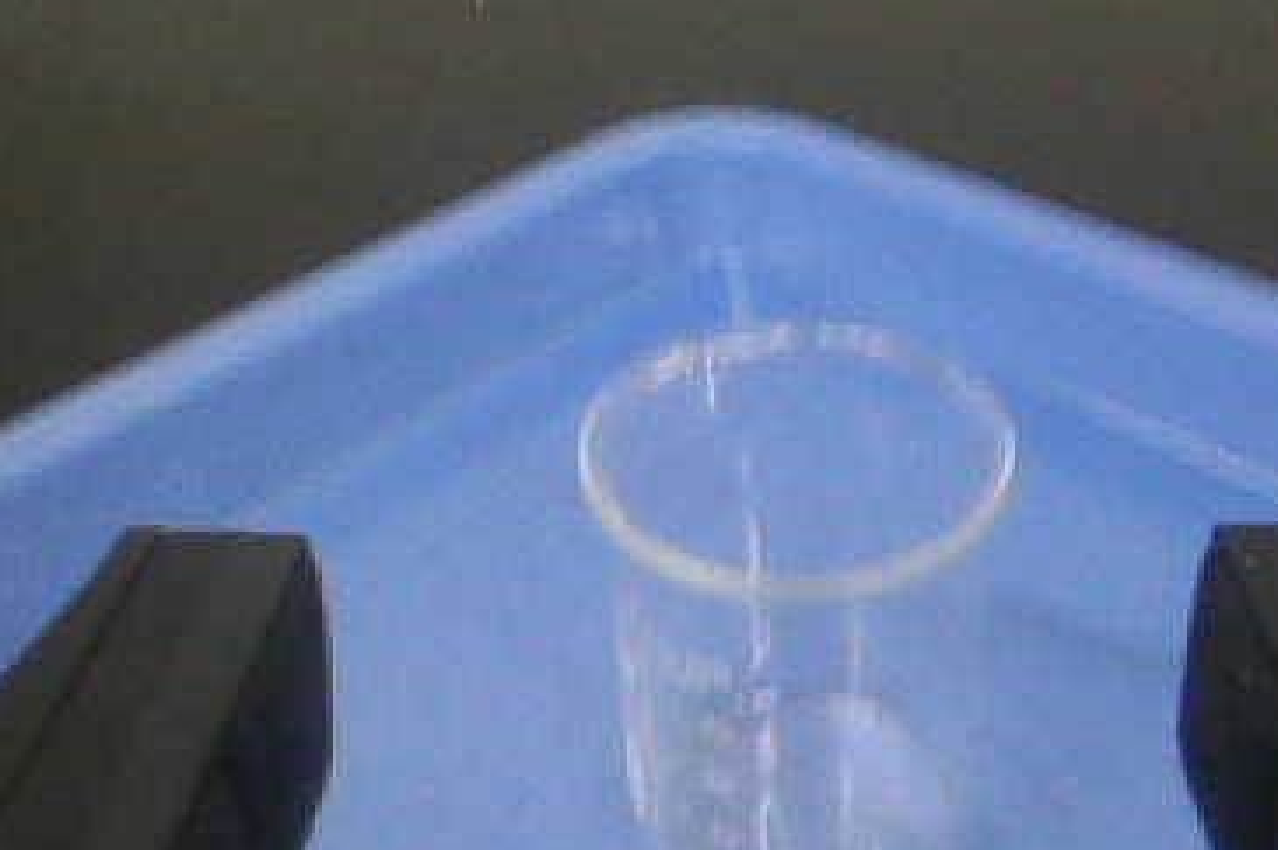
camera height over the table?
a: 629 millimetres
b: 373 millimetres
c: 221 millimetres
c: 221 millimetres
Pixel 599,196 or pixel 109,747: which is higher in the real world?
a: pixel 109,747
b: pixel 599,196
a: pixel 109,747
